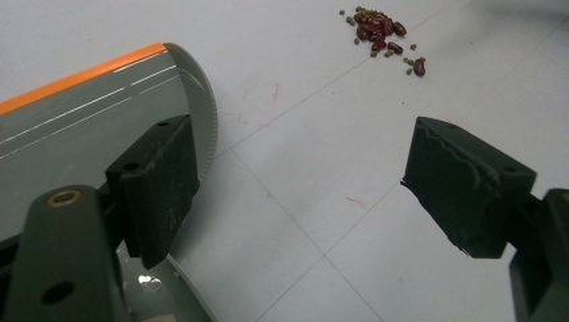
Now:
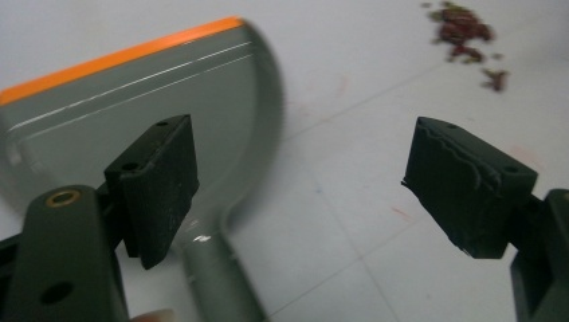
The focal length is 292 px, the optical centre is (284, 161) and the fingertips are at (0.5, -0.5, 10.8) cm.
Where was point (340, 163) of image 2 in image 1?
[286, 163]
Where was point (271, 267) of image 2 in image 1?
[230, 284]
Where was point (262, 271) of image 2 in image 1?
[219, 290]
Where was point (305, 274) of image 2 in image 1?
[268, 284]
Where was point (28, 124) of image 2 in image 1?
out of view
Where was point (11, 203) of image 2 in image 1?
out of view
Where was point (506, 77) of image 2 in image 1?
[424, 62]
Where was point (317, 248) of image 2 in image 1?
[277, 254]
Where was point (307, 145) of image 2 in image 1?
[250, 152]
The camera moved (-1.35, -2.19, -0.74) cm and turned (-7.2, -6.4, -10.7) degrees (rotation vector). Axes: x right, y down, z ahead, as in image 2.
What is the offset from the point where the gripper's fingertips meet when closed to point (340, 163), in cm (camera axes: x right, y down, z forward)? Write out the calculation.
Match in image 1: (286, 163)
Lens distortion: small
Without the rotation = (286, 163) rotated by (7.2, 6.4, 10.7) degrees = (322, 130)
Disparity in y = 130 − 163 = -33 px
Pixels from centre = 130 − 161 = -31 px
Depth = (focal length × move down − pixels from centre × move ahead) / disparity = (292 × (-2.19) − (-31) × (-0.74)) / (-33) = (-639.48 − 22.94) / (-33) = -662.42 / (-33) = 20.1 cm
Right of the camera = (x − centre x) × depth / focal length = (340 − 284) × 20.1 / 292 = 3.9 cm
Down from the camera = (y − centre y) × depth / focal length = (163 − 161) × 20.1 / 292 = 0.1 cm
From the fingertips = (right, down, depth) − fingertips = (3.9, 0.1, 20.1) − (0.5, -0.5, 10.8) = (3.4, 0.6, 9.3) cm
Is that point where the fingertips would close? no
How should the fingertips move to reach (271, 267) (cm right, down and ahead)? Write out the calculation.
Match in image 1: (230, 284)
Lens distortion: small
Without the rotation = (230, 284) rotated by (7.2, 6.4, 10.7) degrees = (247, 233)
Disparity in y = 233 − 267 = -34 px
Pixels from centre = 233 − 161 = 72 px
Depth = (focal length × move down − pixels from centre × move ahead) / disparity = (292 × (-2.19) − 72 × (-0.74)) / (-34) = (-639.48 − (-53.28)) / (-34) = -586.2 / (-34) = 17.2 cm
Right of the camera = (x − centre x) × depth / focal length = (271 − 284) × 17.2 / 292 = -0.8 cm
Down from the camera = (y − centre y) × depth / focal length = (267 − 161) × 17.2 / 292 = 6.2 cm
From the fingertips = (right, down, depth) − fingertips = (-0.8, 6.2, 17.2) − (0.5, -0.5, 10.8) = (-1.3, 6.7, 6.4) cm
Is that point where the fingertips would close? no
